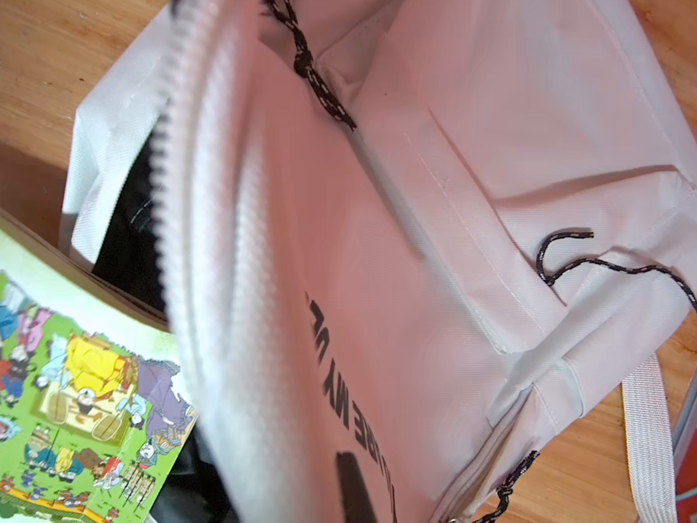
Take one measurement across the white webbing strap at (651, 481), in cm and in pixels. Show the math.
Real size ≈ 3.3 cm
Opposite edges: (630, 482), (674, 480)
Apparent size = √((674 − 630)² + (482 − 480)²) = 44 px
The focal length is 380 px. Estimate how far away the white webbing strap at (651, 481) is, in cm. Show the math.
Depth = focal length × real size ÷ apparent size = 380 × 3.3 ÷ 44 = 28.5 cm
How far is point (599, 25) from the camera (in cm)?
26.1
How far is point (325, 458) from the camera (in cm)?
7.5
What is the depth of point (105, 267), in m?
0.213
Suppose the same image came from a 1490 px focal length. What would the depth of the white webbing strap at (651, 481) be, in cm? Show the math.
Depth = focal length × real size ÷ apparent size = 1490 × 3.3 ÷ 44 = 111.8 cm
